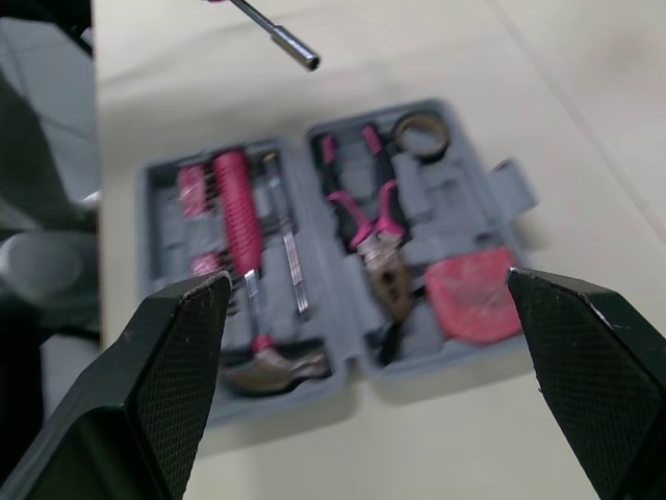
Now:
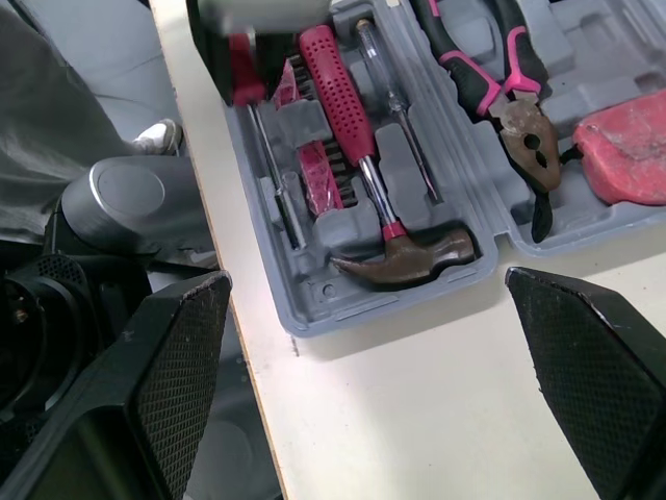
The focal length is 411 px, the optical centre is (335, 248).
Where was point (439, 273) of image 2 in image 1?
[295, 386]
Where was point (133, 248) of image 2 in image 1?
[34, 322]
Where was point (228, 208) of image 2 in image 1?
[122, 301]
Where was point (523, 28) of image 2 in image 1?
[395, 182]
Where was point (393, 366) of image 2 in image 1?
[243, 472]
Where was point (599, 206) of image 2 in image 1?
[438, 340]
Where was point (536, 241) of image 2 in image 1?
[382, 365]
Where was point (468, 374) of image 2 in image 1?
[310, 486]
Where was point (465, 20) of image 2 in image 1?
[354, 167]
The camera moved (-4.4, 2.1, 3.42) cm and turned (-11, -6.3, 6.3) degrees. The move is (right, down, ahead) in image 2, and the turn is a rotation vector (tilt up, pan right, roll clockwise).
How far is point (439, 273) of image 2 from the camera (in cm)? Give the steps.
Same point in image 1: (295, 386)
Lens distortion: small
Without the rotation = (295, 386) rotated by (11, 6.3, -6.3) degrees = (352, 303)
Parallax in x = 352 - 439 = -87 px
Pixels from centre = 352 - 335 = 17 px
Depth = (focal length * move right - pixels from centre * move ahead) / parallax = (411 * (-4.4) - 17 * 3.42) / (-87) = (-1808.4 - 58.14) / (-87) = -1866.54 / (-87) = 21.5 cm
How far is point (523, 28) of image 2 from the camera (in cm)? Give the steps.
Same point in image 1: (395, 182)
Lens distortion: small
Without the rotation = (395, 182) rotated by (11, 6.3, -6.3) degrees = (434, 86)
Parallax in x = 434 - 523 = -89 px
Pixels from centre = 434 - 335 = 99 px
Depth = (focal length * move right - pixels from centre * move ahead) / parallax = (411 * (-4.4) - 99 * 3.42) / (-89) = (-1808.4 - 338.58) / (-89) = -2146.98 / (-89) = 24.1 cm
